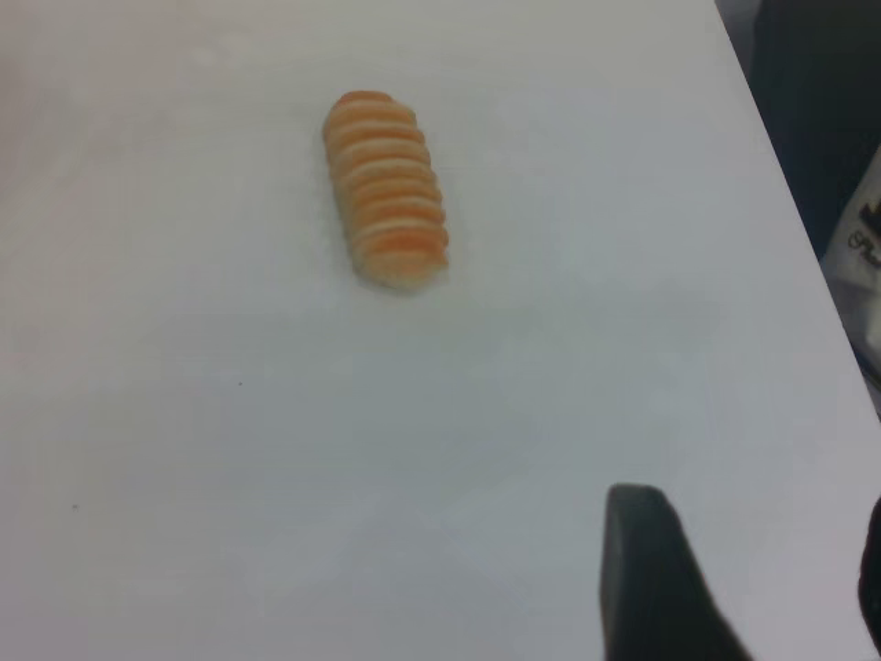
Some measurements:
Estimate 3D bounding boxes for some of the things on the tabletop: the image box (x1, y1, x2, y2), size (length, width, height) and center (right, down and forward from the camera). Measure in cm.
- brown bread roll: [323, 91, 447, 289], [13.9, 6.0, 4.1], [-3.4, -8.5, 52.2] cm

